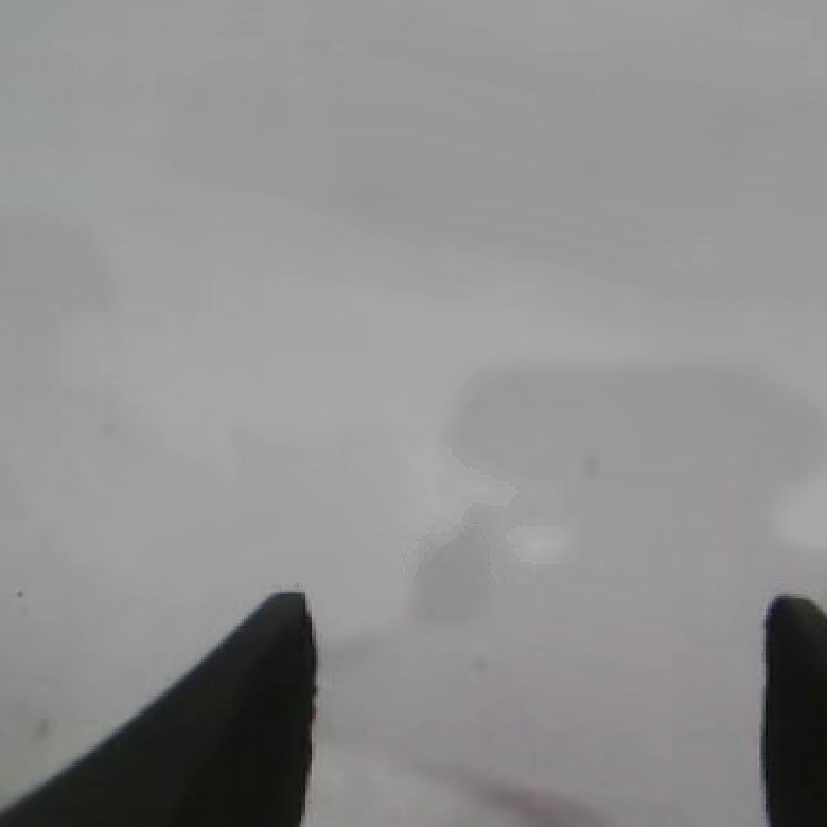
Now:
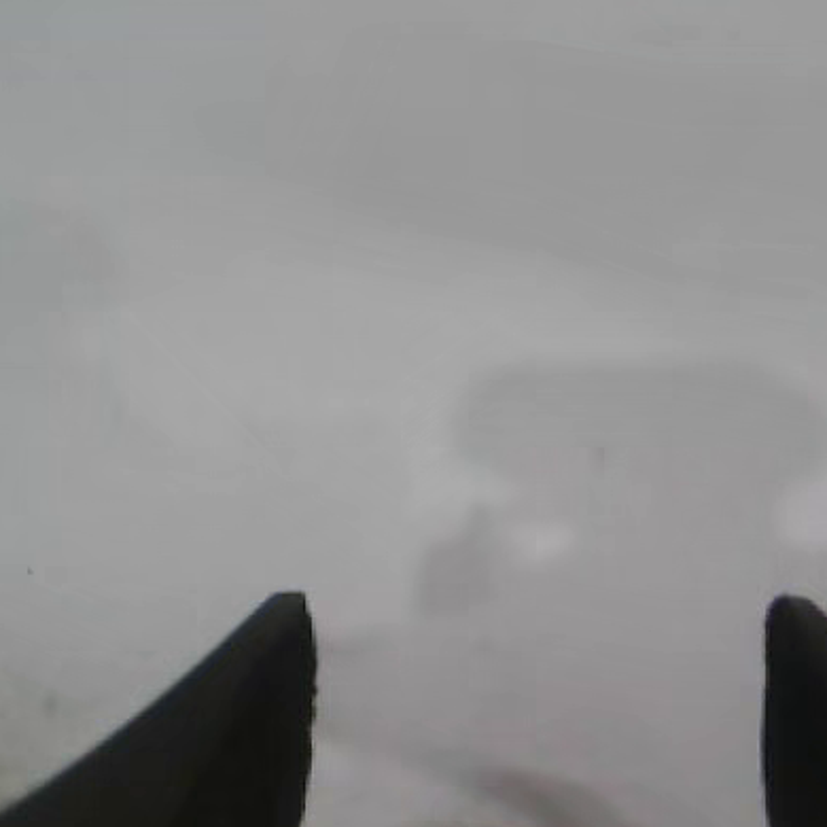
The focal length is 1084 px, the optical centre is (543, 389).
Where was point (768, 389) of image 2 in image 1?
[764, 394]
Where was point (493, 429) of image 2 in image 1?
[487, 438]
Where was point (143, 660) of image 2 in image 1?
[135, 676]
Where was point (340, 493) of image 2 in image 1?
[333, 504]
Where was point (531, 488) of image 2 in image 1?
[526, 497]
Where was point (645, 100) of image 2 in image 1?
[637, 109]
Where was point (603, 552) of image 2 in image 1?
[599, 561]
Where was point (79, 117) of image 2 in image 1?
[71, 132]
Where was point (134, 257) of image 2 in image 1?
[126, 271]
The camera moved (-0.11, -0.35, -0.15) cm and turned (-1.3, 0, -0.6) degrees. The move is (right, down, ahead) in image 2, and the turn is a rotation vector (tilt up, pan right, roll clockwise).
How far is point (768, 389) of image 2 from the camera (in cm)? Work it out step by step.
Match in image 1: (764, 394)
Lens distortion: small
Corrected for the turn = (764, 394) rotated by (1.3, 0, 0.6) degrees = (764, 372)
Parallax in y = 372 - 389 = -17 px
Pixels from centre = 372 - 389 = -17 px
Depth = (focal length * move down - pixels from centre * move ahead) / parallax = (1084 * (-0.35) - (-17) * (-0.15)) / (-17) = (-379.4 - 2.55) / (-17) = -381.95 / (-17) = 22.5 cm
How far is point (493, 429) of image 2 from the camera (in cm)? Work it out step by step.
Match in image 1: (487, 438)
Lens distortion: small
Corrected for the turn = (487, 438) rotated by (1.3, 0, 0.6) degrees = (487, 413)
Parallax in y = 413 - 429 = -16 px
Pixels from centre = 413 - 389 = 24 px
Depth = (focal length * move down - pixels from centre * move ahead) / parallax = (1084 * (-0.35) - 24 * (-0.15)) / (-16) = (-379.4 - (-3.6)) / (-16) = -375.8 / (-16) = 23.5 cm
